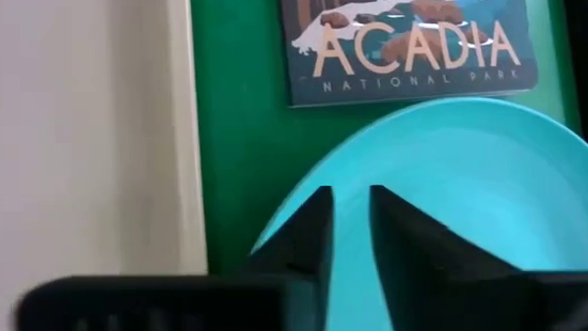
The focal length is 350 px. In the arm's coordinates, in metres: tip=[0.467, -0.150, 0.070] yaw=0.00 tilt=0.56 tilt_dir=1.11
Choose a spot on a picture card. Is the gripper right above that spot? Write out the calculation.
Picture card: pixel (407, 25)
Going straight down, the gripper lands at: (313, 202)
Gap right in the picture ≈ 0.050 m
Gap up in the picture ≈ 0.095 m
Picture right, in the arm's axes = (cos(yaw), sin(yaw)) = (cos(0.00), sin(0.00)) = (1.000, 0.000)
Picture up, in the arm's axes = (-sin(yaw), cos(yaw)) = (0.000, 1.000)
Move = gap right × picture right + gap up × picture up = 0.050 × (1.000, 0.000) + 0.095 × (0.000, 1.000) = (0.050, 0.095) m
New position = tip + move = (0.467, -0.150) + (0.050, 0.095) = (0.517, -0.055) m
Length of the move = √(0.050² + 0.095²) = 0.107 m
Lined up (within 0.02 m)? 0.107 ≥ 0.02, so no
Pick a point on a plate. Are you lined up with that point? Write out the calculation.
Plate: pixel (488, 201)
Going straight down, the gripper lands at: (313, 202)
Gap right in the picture ≈ 0.104 m
Gap up in the picture ≈ 0.000 m
Picture right, in the arm's axes = (cos(yaw), sin(yaw)) = (cos(0.00), sin(0.00)) = (1.000, 0.000)
Picture up, in the arm's axes = (-sin(yaw), cos(yaw)) = (0.000, 1.000)
Move = gap right × picture right + gap up × picture up = 0.104 × (1.000, 0.000) + 0.000 × (0.000, 1.000) = (0.104, 0.000) m
New position = tip + move = (0.467, -0.150) + (0.104, 0.000) = (0.571, -0.150) m
Length of the move = √(0.104² + 0.000²) = 0.104 m
Lined up (within 0.02 m)? 0.104 ≥ 0.02, so no
